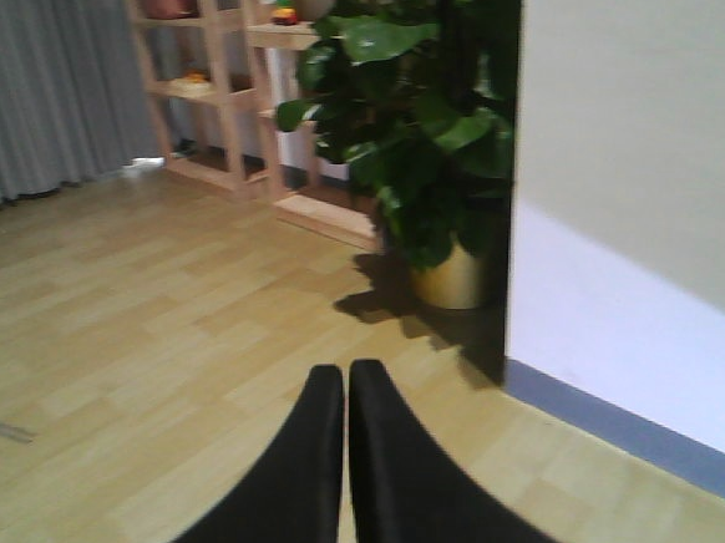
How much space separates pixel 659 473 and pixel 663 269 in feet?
1.523

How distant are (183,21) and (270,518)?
116.18 inches

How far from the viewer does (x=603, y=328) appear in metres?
1.332

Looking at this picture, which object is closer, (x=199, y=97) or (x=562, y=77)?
(x=562, y=77)

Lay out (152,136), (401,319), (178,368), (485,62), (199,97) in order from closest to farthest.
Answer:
(485,62)
(178,368)
(401,319)
(199,97)
(152,136)

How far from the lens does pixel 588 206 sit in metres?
1.239

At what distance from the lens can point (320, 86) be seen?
5.667 ft

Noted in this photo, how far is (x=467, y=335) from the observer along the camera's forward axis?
1831 mm

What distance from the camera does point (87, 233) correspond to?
2.632 m

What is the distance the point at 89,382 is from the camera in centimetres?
170.1

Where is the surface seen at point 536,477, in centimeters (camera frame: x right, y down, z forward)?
(36.9, 43.8, 134.9)

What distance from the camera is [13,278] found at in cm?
228.9

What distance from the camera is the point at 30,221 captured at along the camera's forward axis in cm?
280.0

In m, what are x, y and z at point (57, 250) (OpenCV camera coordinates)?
(-1.236, -0.083, 2.483)

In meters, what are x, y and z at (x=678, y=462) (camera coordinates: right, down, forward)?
(0.657, 0.398, 1.333)

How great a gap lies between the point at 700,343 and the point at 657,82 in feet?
1.610

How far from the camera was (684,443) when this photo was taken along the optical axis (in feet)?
4.291

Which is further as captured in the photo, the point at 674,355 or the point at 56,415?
the point at 56,415

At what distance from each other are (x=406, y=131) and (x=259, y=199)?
1.431 m

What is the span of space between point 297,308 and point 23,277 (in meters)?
1.104

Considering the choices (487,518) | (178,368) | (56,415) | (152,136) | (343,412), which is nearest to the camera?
(487,518)

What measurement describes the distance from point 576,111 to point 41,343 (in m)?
1.644
